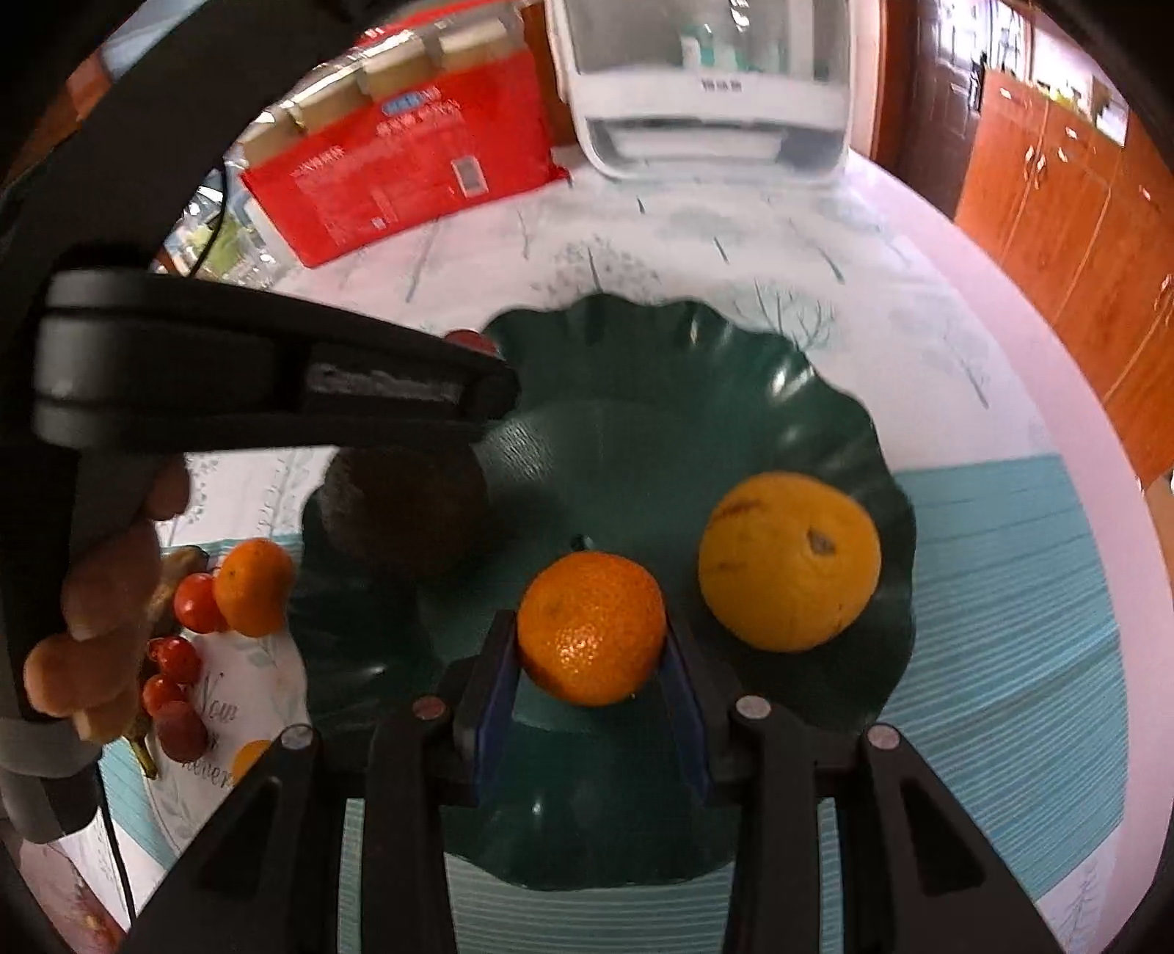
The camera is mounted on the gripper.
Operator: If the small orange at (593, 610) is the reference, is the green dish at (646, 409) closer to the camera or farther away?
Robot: Farther
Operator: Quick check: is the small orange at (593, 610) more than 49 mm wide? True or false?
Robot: False
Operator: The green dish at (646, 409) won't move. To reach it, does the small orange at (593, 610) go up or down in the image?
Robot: Up
